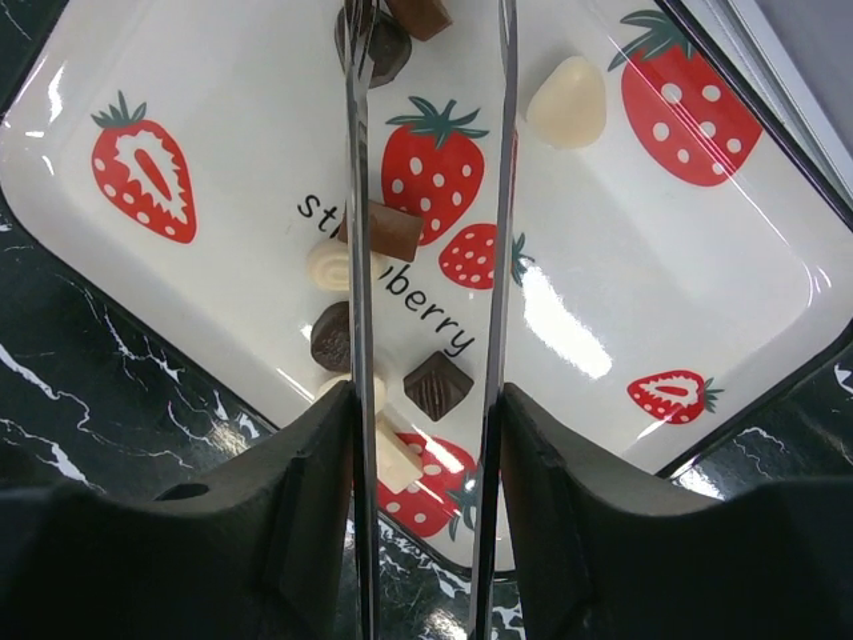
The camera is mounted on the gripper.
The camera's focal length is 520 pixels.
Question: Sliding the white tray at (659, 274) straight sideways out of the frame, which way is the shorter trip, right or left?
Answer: right

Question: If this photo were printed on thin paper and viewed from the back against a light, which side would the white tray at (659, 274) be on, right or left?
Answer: left

